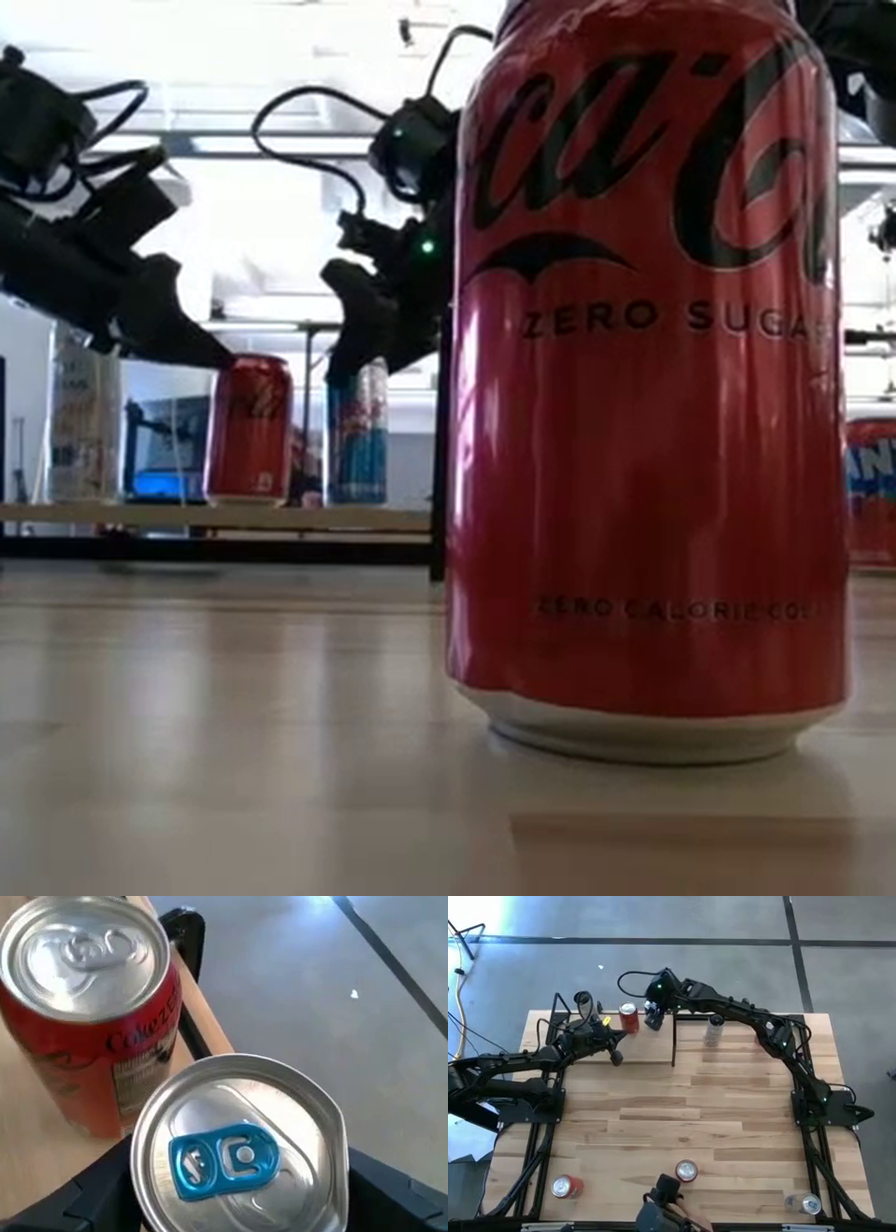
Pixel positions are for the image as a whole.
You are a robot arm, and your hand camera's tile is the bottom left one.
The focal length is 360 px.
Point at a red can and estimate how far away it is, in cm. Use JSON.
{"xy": [89, 1010], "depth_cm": 10.9}
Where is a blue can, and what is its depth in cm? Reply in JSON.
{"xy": [231, 1165], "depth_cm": 8.0}
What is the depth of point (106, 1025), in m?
0.110
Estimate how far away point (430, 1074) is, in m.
1.382
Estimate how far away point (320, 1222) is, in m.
0.076
